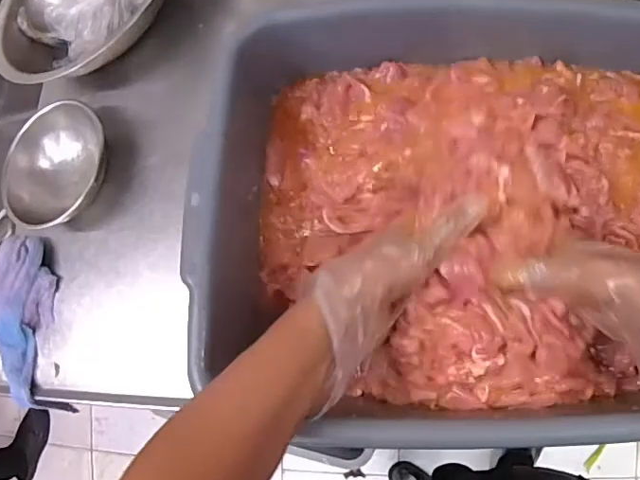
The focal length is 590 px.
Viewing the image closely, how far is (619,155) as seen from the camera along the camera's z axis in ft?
1.633

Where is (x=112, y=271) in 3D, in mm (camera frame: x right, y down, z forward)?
(-256, 30, 685)

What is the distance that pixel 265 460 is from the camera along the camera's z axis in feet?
1.184

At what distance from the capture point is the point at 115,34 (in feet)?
2.179

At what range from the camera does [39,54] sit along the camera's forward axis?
0.757m

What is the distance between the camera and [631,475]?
1205 mm

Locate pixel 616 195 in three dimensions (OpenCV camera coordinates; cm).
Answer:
(27.4, -4.9, 49.8)

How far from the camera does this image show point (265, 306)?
551mm

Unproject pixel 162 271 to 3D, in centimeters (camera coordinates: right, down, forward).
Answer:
(-18.5, 3.2, 66.5)

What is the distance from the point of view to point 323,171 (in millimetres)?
562

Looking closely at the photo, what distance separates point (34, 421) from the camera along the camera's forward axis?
1.586 meters

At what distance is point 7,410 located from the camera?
161.6cm
